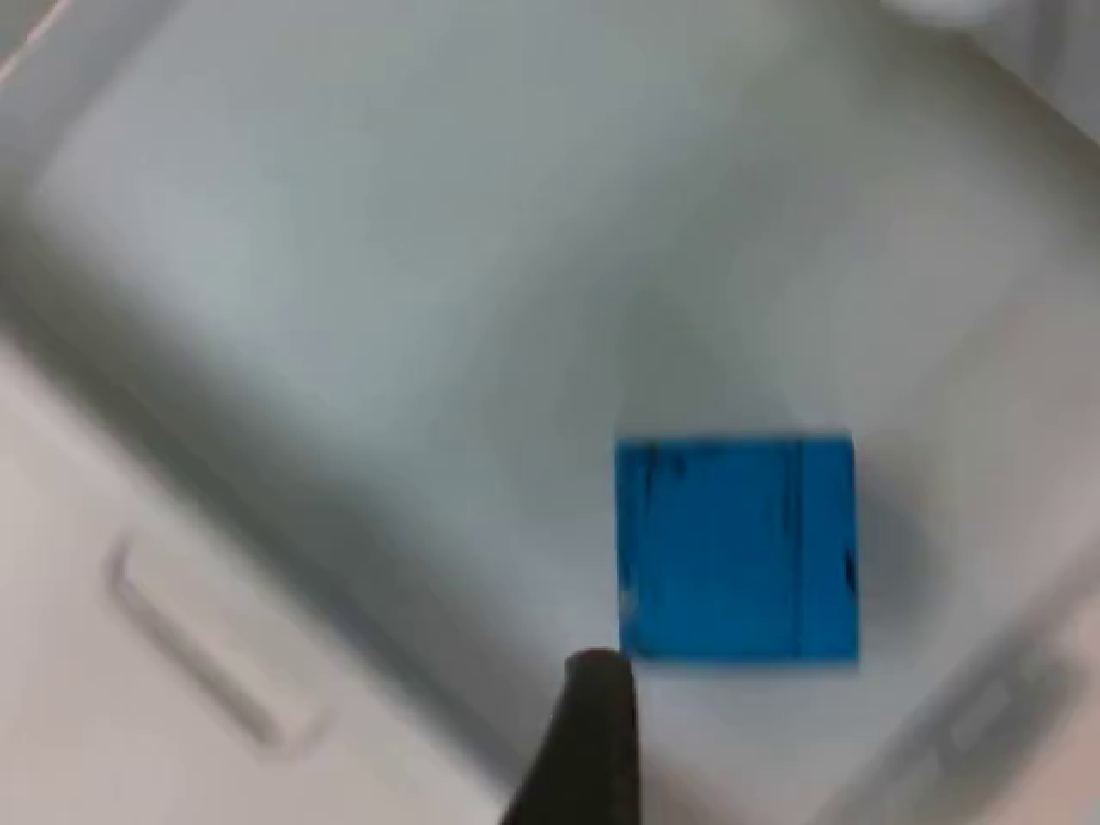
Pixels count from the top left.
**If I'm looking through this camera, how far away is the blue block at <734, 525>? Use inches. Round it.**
Looks like 8 inches.

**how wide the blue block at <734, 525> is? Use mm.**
The blue block at <734, 525>: about 48 millimeters.

